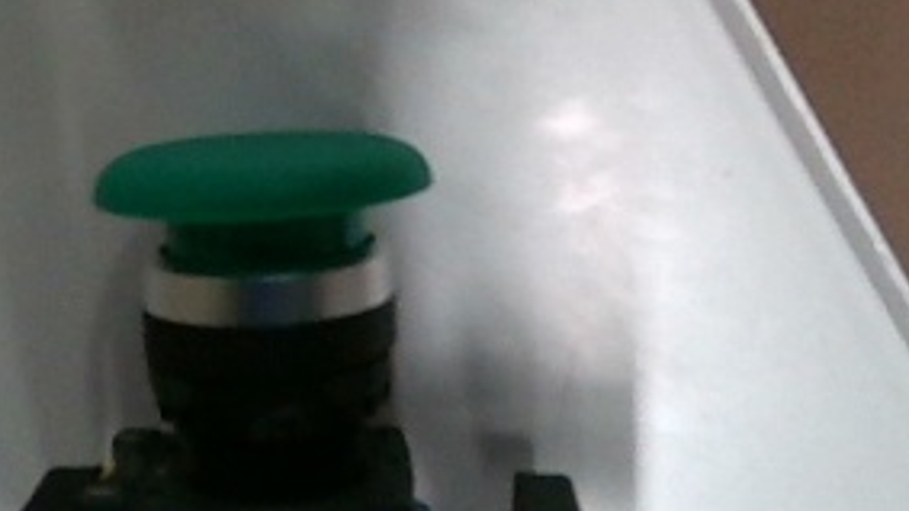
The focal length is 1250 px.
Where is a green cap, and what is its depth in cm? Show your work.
Position in the image: (252, 204)
Endpoints: (97, 204), (377, 204)
Size in the image = 377 - 97 = 280 px
Real size ≈ 3.2 cm
Distance from the camera = focal length * real size / size in the image = 1250 * 3.2 / 280 = 14.3 cm
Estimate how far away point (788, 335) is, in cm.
17.7
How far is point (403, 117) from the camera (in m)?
0.17
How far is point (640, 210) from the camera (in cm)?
17.6
